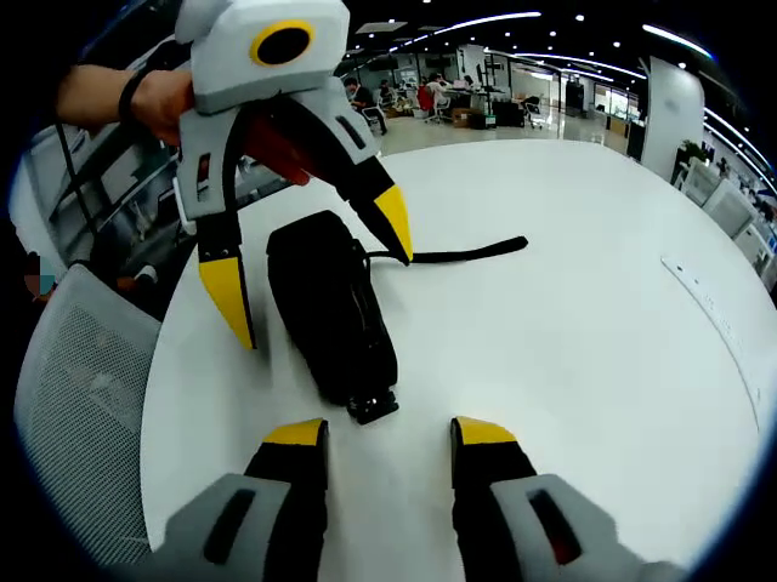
I need the width of the case. In m, please.
=> 0.044
Distance from the case at column 329, row 304 to the blade hook at column 373, row 406 in m?
=> 0.060
Depth reading at the case in m?
=> 0.109
